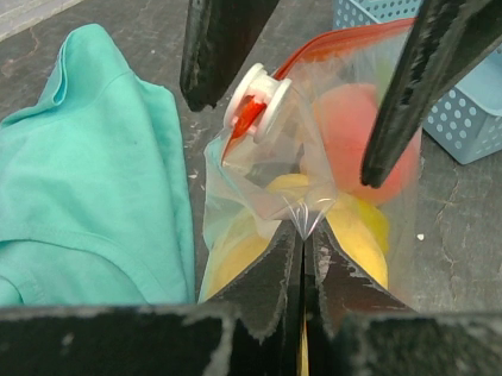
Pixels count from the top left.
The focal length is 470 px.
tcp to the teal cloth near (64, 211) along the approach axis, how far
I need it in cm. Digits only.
13.1
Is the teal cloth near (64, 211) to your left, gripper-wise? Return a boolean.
True
